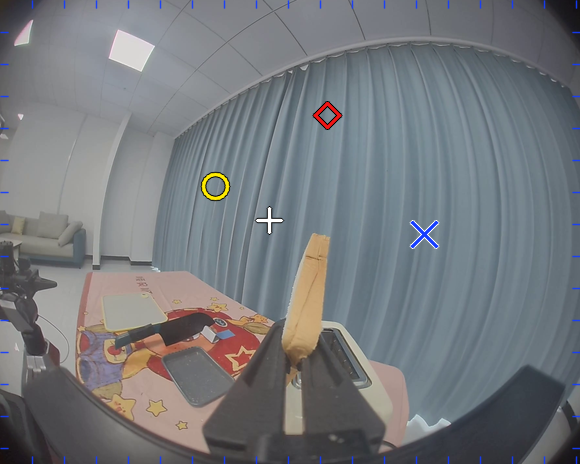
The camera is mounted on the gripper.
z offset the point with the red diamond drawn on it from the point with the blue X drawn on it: 378 millimeters
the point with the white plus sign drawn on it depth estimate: 1304 millimeters
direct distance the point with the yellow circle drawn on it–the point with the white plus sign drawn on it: 921 millimeters
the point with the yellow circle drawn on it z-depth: 1771 millimeters
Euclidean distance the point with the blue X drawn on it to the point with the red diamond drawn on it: 1054 millimeters
